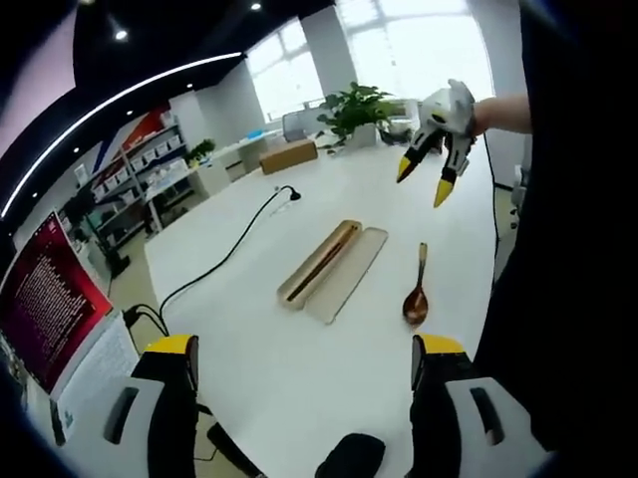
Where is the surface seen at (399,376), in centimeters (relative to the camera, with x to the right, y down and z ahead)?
(10.9, 17.5, 21.4)

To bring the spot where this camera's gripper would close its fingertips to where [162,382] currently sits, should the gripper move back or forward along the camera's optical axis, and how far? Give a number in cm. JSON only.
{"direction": "back", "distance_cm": 7.2}

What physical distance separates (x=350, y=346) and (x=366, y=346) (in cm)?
2.3

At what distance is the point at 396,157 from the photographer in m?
0.81

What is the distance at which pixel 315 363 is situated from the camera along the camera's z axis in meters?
0.26

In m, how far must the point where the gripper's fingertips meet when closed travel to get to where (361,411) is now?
0.18

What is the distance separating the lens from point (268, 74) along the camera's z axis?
9.975 ft

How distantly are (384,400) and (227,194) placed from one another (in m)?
1.01

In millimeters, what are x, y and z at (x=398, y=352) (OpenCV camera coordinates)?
(114, 151, 243)

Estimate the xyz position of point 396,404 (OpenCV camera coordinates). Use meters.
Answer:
(0.100, 0.200, 0.185)

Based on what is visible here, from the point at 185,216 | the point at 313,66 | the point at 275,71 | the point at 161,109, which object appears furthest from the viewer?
the point at 161,109

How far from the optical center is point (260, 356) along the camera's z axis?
28.7 cm

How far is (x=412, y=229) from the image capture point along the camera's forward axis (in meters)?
0.43

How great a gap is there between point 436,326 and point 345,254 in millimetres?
227

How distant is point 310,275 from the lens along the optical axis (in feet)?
1.25

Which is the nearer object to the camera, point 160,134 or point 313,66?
point 313,66

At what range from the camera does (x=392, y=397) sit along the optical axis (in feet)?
0.64

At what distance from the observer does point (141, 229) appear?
12.307 feet

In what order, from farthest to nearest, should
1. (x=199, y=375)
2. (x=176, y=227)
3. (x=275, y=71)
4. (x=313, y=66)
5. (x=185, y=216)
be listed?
(x=275, y=71), (x=313, y=66), (x=185, y=216), (x=176, y=227), (x=199, y=375)

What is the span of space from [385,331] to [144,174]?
18.256 ft

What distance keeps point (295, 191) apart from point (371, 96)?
0.75 metres

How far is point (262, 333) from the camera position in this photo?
0.32m

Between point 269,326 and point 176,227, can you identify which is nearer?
point 269,326

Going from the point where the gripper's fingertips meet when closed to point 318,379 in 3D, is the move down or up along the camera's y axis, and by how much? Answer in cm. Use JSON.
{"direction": "down", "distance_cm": 13.7}

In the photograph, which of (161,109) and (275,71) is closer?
(275,71)

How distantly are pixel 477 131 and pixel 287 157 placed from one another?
35.60 inches

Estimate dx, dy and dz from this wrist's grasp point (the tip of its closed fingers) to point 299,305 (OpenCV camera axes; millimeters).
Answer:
(-22, 57, 219)
